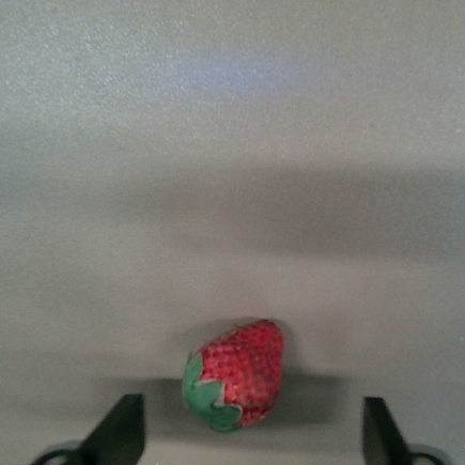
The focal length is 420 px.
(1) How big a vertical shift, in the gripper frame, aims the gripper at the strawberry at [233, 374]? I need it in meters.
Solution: 0.026 meters up
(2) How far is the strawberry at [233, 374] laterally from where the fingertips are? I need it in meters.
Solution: 0.006 meters to the left
